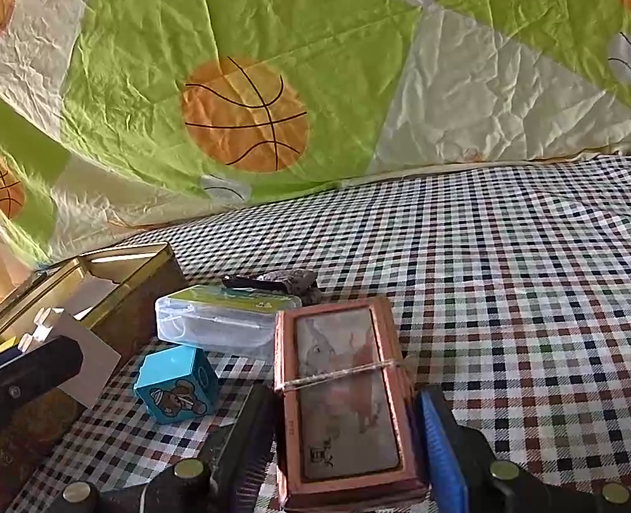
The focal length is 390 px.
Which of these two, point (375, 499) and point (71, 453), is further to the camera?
point (71, 453)

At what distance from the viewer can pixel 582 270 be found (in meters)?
0.22

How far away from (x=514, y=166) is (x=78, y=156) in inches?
24.21

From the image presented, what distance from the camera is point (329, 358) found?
0.396 ft

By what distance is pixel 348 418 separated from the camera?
0.10 meters

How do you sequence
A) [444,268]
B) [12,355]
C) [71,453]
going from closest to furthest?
1. [12,355]
2. [71,453]
3. [444,268]

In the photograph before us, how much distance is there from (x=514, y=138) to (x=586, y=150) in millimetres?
99

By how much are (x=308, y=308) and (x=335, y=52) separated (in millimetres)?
356

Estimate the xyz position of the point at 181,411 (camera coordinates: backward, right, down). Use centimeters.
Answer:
(-19.8, -7.7, 8.5)

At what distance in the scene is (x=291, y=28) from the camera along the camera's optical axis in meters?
0.39

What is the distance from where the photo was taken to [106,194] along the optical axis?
543 mm

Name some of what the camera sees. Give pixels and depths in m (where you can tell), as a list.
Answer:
- dark clip (274,285): 0.252 m
- blue brick (177,383): 0.190 m
- clear plastic case (212,323)
- tin (130,269)
- copper-framed flat box (345,396): 0.109 m

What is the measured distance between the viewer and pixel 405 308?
244mm

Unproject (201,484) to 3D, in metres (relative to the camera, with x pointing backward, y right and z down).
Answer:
(-0.069, -0.025, 0.047)

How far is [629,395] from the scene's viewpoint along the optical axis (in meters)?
0.13

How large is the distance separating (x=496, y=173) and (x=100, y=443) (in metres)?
0.45

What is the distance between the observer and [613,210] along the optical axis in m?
0.28

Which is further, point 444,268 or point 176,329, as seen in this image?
point 444,268
